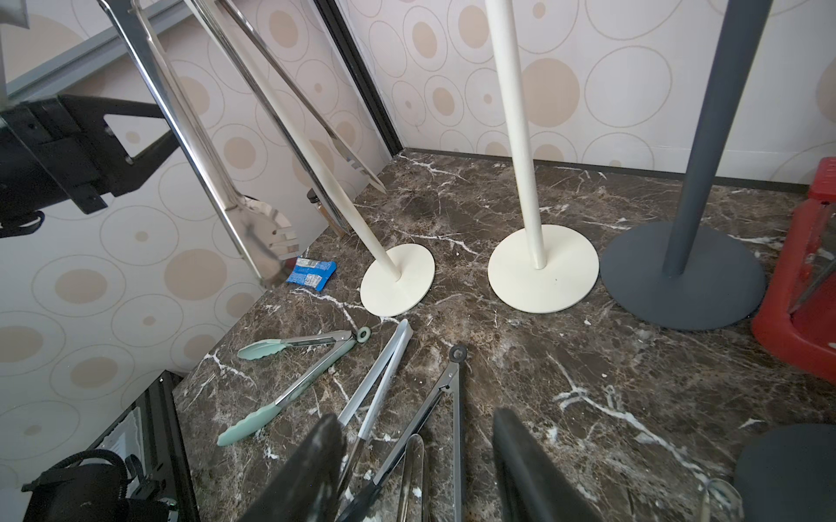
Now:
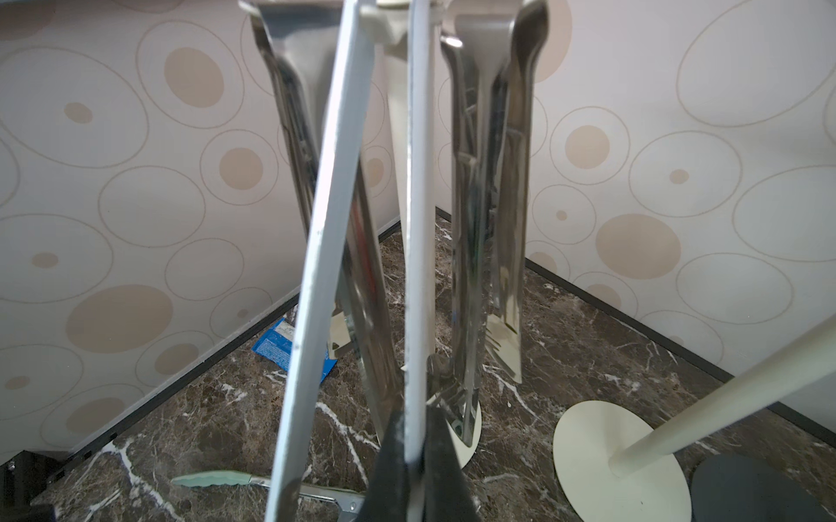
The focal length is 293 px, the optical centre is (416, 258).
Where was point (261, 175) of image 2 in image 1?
[255, 155]
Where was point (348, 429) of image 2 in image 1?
[343, 304]
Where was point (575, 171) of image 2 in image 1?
[476, 52]
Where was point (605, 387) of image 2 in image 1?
hidden
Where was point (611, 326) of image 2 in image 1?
[549, 172]
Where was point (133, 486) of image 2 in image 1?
[221, 369]
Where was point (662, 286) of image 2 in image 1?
[581, 118]
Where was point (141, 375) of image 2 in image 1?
[220, 317]
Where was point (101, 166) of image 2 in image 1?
hidden
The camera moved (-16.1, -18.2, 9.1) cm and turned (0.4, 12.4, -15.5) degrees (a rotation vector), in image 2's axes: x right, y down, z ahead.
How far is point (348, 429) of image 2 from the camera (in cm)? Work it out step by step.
In image 1: (343, 304)
Lens distortion: small, but non-square pixels can throw off triangulation
Depth by eye ≈ 38.2 cm
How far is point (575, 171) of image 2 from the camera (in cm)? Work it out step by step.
In image 1: (476, 52)
Lens distortion: small, but non-square pixels can throw off triangulation
Depth by eye ≈ 44.0 cm
